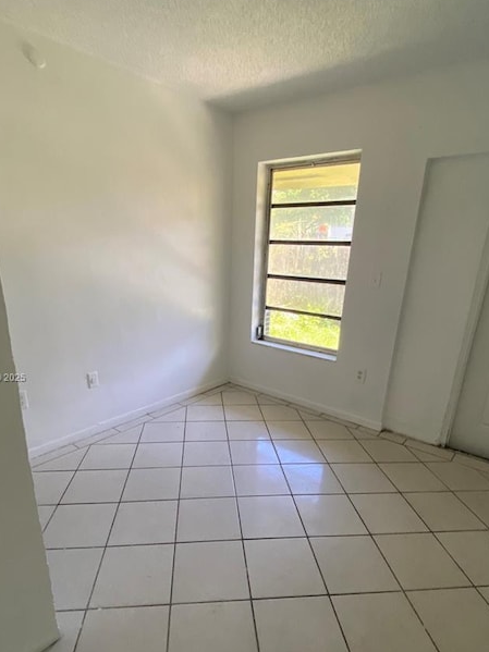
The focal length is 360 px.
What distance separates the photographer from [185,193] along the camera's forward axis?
305cm

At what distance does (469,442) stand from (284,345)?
64.8 inches

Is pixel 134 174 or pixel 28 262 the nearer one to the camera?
pixel 28 262

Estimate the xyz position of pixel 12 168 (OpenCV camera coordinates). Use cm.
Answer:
(-127, -83, 207)

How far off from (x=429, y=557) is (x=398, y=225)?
2067 millimetres

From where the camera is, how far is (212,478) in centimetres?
210

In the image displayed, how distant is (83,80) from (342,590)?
303cm

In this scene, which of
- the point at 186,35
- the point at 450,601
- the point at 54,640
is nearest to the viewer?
the point at 54,640

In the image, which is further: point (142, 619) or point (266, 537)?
point (266, 537)

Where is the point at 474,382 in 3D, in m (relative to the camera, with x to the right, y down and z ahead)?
(1.59, 0.42, 2.54)

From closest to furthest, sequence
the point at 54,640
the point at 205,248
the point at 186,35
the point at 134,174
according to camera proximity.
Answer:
the point at 54,640, the point at 186,35, the point at 134,174, the point at 205,248

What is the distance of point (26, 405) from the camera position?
2.19 meters

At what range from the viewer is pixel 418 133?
2545 millimetres

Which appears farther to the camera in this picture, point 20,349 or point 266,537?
point 20,349

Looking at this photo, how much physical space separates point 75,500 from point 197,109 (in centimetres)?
293

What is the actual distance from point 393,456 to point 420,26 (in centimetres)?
239

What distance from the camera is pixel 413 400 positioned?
271cm

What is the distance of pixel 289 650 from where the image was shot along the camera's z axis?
3.73ft

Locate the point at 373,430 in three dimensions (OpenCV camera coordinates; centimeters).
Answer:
(102, 86, 283)

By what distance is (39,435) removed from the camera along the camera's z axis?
89.8 inches

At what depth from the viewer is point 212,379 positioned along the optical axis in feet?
11.9

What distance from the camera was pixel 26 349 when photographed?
2.18 metres

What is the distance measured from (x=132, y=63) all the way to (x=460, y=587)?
3.30 m
